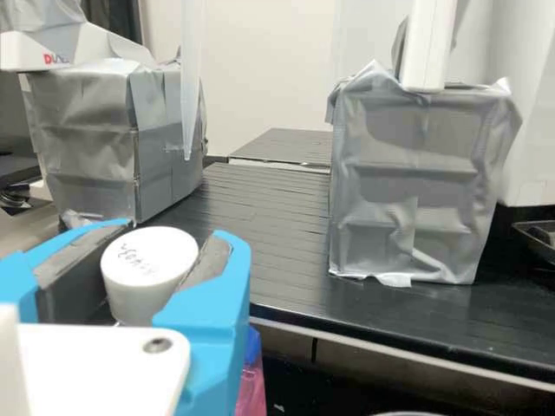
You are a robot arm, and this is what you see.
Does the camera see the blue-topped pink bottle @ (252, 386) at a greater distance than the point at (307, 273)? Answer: No.
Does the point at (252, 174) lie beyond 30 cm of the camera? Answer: Yes.
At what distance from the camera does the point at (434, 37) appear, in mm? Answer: The distance from the camera to the point at (434, 37) is 183 mm.
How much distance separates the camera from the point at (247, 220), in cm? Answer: Looking through the camera, the point at (247, 220) is about 31.0 cm away.
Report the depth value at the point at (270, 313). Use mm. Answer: The camera sees the point at (270, 313) at a depth of 203 mm.
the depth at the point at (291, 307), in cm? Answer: Along the camera's viewing axis, the point at (291, 307) is 20.4 cm out.
